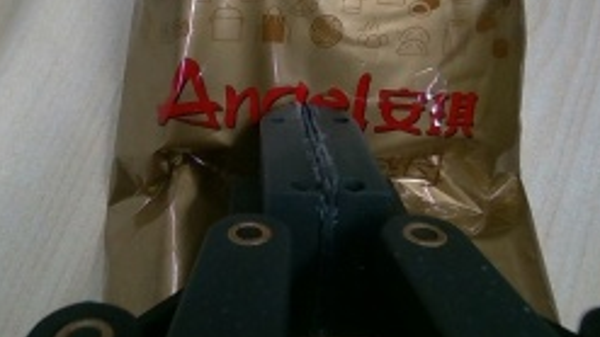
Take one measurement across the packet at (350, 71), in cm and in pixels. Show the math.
Real size ≈ 6.9 cm
Edges: (127, 71), (521, 71)
Apparent size = 521 − 127 = 394 px
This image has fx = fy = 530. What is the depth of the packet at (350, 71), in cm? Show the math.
Distance = focal length × real size / apparent size = 530 × 6.9 / 394 = 9.3 cm
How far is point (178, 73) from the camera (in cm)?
8.3
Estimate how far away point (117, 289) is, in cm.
9.4
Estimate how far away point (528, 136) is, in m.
0.125
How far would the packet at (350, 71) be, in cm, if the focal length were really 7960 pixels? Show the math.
Distance = focal length × real size / apparent size = 7960 × 6.9 / 394 = 139.4 cm
